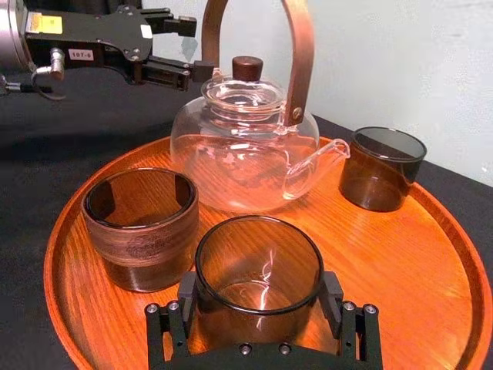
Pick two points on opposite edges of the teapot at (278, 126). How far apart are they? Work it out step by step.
Physical size ≈ 12.3 cm
Endpoints: (226, 75), (326, 173)
Apparent size = √((326 - 226)² + (173 - 75)²) = 140 px
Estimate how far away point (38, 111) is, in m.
0.452
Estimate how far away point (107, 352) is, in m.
0.168
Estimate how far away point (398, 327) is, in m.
0.190
